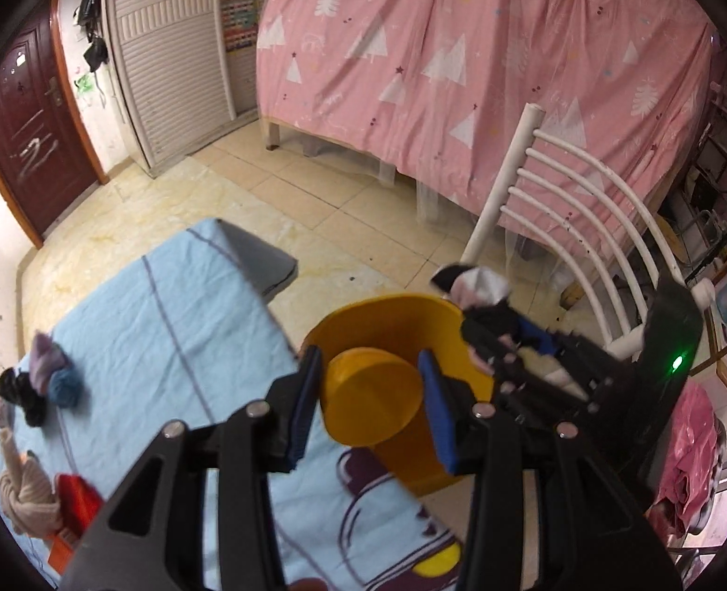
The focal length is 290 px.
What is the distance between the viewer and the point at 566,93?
2.189 feet

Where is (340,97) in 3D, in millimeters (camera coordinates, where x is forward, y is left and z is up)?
(1111, 115, 919)

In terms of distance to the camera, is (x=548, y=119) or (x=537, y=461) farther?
(x=548, y=119)

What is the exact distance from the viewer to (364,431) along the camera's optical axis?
102 mm

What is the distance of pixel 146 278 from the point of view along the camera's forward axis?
0.698ft

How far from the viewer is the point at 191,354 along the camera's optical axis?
0.18 meters

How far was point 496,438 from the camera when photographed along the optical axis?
0.211 feet

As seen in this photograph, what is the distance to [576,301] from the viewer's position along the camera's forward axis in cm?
104.4

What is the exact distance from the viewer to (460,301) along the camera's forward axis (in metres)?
0.20

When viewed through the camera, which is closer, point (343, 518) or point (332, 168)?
point (343, 518)

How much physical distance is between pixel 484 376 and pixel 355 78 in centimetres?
127.7

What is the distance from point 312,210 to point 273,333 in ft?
4.09

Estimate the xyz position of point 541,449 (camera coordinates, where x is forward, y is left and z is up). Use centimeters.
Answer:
(6.2, -5.0, -4.5)

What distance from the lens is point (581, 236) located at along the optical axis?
1.038 feet

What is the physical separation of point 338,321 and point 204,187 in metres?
1.58

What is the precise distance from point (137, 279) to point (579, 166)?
4.027 ft

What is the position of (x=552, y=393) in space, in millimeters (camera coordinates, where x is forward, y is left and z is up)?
(125, -101, -54)

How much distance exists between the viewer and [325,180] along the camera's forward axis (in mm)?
1482

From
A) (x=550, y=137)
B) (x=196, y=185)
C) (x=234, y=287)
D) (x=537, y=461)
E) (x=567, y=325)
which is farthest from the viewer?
(x=196, y=185)

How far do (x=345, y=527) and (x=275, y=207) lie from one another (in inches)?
55.90

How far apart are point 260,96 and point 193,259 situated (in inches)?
65.01

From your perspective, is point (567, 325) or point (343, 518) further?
point (567, 325)

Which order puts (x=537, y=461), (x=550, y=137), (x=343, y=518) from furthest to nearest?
(x=550, y=137) → (x=343, y=518) → (x=537, y=461)
